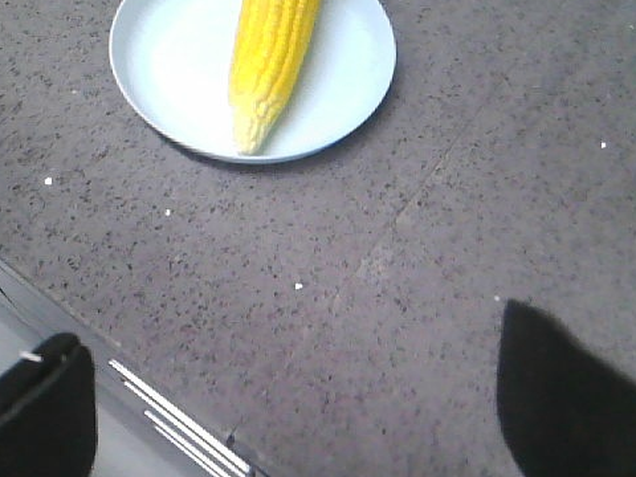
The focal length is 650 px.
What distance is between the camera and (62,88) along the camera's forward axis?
1.336 ft

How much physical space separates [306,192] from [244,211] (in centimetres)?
4.0

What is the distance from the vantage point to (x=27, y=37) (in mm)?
421

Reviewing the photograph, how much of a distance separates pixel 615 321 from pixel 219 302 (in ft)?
0.73

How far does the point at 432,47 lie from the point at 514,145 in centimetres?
9.1

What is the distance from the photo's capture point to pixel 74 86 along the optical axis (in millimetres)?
409

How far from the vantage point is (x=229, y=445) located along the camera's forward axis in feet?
1.09

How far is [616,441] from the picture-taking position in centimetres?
8.4

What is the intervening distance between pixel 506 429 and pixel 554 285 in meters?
0.28

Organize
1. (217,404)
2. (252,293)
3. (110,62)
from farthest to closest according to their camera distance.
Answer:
(110,62)
(252,293)
(217,404)

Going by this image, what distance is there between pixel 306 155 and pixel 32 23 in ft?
0.70

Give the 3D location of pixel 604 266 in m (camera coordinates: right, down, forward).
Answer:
(0.167, 0.016, 0.393)

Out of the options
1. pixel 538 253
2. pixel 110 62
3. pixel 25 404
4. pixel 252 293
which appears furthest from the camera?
pixel 110 62

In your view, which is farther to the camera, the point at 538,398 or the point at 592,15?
the point at 592,15

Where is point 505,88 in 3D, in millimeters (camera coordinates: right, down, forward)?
(126, -102, 442)

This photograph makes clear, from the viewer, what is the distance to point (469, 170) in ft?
1.35

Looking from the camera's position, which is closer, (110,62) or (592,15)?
(110,62)

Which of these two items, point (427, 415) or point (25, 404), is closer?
point (25, 404)

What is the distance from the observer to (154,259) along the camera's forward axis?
36.6 centimetres

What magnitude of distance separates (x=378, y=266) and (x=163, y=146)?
0.493 feet

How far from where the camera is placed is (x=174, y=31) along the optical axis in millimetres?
429

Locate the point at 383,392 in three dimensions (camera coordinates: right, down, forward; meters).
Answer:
(0.034, 0.080, 0.349)

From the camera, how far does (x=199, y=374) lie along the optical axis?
1.124ft
